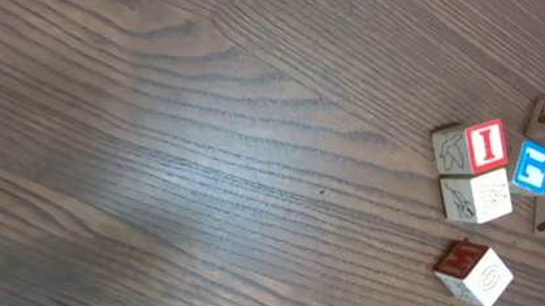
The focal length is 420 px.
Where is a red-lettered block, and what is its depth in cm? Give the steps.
Pixel: (471, 270)
Endpoints: (456, 294), (492, 248)
Apparent span = sqrt((492 - 456)^2 + (294 - 248)^2) = 58 px
Real span: about 3.9 cm
Depth = focal length * real span / apparent span = 420 * 3.9 / 58 = 28.2 cm
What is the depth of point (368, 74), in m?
0.28
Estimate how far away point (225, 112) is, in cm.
25.5
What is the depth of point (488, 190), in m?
0.27
